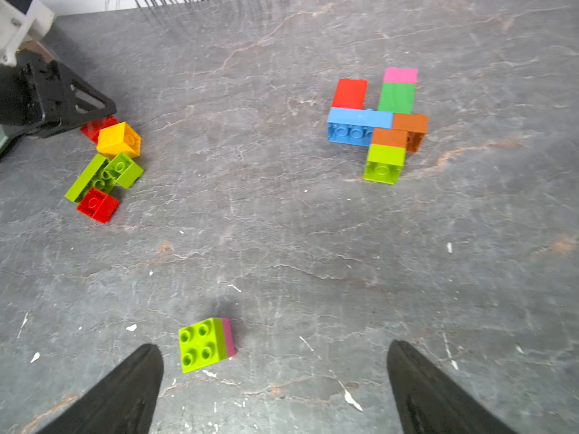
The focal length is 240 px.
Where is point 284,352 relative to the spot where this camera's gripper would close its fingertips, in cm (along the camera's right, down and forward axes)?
(0.0, 6.3, 12.4)

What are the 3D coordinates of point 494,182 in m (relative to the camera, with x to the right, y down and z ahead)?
(0.197, -0.032, 0.247)

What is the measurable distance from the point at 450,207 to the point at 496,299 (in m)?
0.081

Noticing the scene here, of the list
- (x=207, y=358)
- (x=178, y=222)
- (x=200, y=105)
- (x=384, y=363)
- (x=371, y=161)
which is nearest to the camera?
(x=207, y=358)

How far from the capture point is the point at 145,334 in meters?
0.241

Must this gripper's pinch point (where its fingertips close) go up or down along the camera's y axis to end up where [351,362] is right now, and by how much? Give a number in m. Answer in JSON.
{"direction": "down", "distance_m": 0.065}

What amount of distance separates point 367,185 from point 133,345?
28.8cm

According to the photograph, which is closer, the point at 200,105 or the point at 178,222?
the point at 178,222

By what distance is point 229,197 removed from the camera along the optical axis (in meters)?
0.284

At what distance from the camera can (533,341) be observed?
0.200 m

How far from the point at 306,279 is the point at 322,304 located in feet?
0.087

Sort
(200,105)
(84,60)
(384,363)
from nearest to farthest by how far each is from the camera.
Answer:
(384,363) → (200,105) → (84,60)

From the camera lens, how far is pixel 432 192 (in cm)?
25.2

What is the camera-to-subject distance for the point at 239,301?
0.788ft

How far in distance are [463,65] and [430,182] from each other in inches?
6.18

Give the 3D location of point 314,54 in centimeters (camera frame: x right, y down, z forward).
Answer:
(3.5, -21.5, 34.6)

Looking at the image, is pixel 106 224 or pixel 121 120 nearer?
pixel 106 224

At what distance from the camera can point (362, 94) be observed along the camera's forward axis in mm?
269

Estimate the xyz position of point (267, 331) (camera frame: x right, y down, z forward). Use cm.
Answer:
(-2.2, 10.0, 22.7)

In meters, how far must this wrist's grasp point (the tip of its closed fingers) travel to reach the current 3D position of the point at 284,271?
0.149

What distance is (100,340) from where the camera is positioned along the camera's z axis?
245 mm

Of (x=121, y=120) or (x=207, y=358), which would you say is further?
(x=121, y=120)

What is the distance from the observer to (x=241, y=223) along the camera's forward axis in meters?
0.270

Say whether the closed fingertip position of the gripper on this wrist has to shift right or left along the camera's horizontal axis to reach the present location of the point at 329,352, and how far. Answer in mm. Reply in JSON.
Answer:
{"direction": "right", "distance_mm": 40}

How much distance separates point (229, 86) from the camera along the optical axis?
13.77 inches

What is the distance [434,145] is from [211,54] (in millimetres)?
348

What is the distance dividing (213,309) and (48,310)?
207 mm
